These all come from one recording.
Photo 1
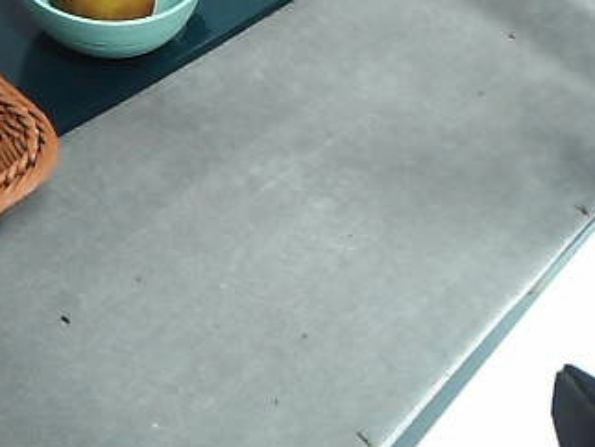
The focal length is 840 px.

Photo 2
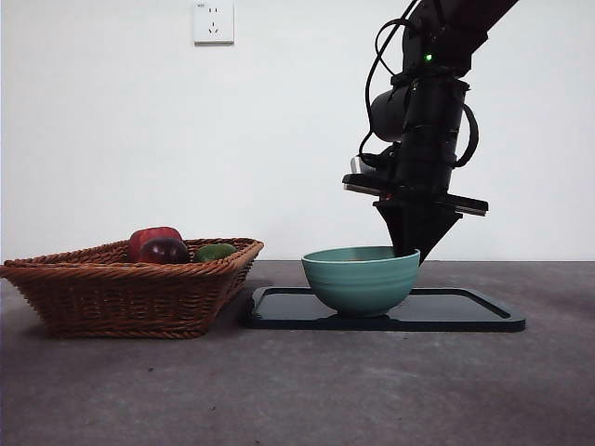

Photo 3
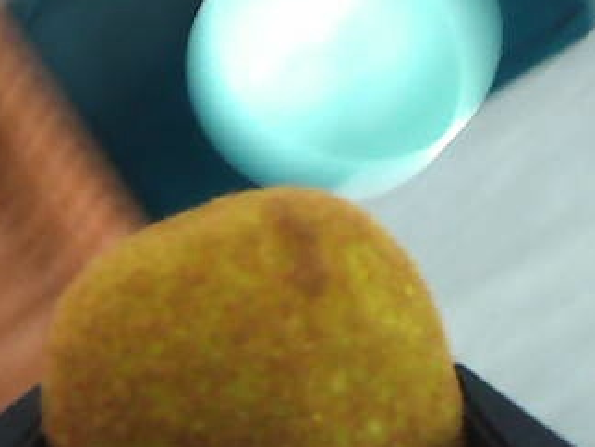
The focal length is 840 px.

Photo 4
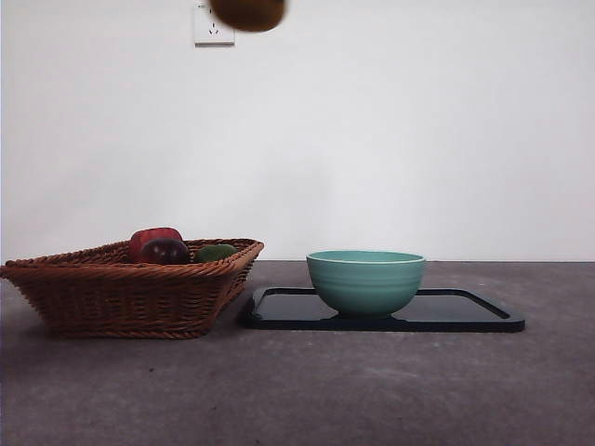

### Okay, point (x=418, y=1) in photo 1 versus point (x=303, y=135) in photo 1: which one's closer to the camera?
point (x=303, y=135) in photo 1

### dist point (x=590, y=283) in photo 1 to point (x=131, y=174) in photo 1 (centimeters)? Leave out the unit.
27.2

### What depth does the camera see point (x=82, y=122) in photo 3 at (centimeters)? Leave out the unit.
39.4

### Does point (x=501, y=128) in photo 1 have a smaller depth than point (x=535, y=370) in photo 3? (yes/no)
No

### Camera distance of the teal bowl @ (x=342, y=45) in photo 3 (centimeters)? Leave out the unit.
39.3

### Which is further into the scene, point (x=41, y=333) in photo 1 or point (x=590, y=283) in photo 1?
point (x=590, y=283) in photo 1

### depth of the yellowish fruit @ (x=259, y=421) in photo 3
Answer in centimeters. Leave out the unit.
8.7

